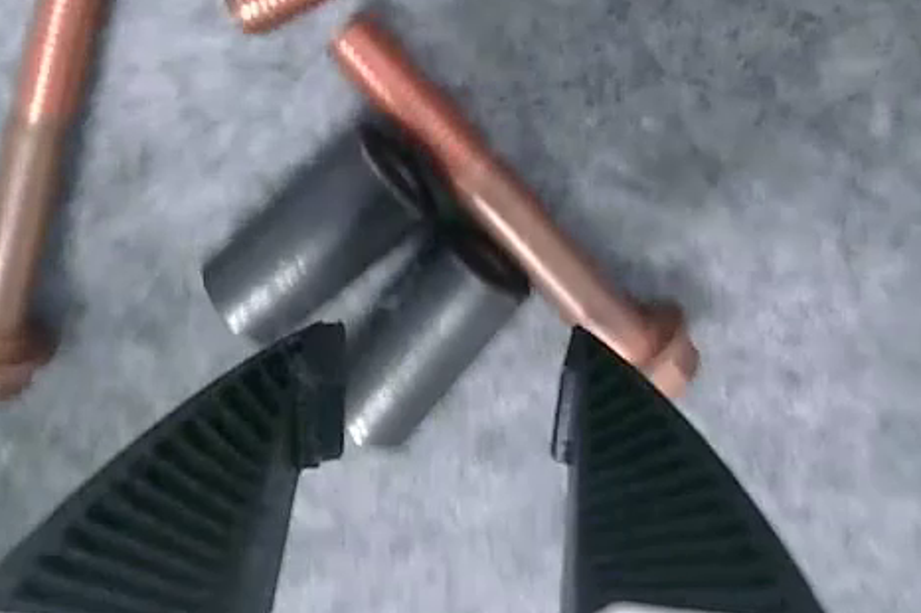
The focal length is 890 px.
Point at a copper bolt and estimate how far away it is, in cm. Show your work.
Pixel: (508, 210)
Edges: (338, 42), (689, 379)
Span in pixels = √((689 − 338)² + (379 − 42)²) = 487 px
True span ≈ 7.4 cm
Distance = focal length × true span ÷ span in pixels = 890 × 7.4 ÷ 487 = 13.5 cm
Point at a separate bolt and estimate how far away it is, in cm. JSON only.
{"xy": [22, 169], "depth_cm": 13.6}
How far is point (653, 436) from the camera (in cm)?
10.7
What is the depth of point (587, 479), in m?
0.098
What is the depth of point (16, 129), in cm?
13.5
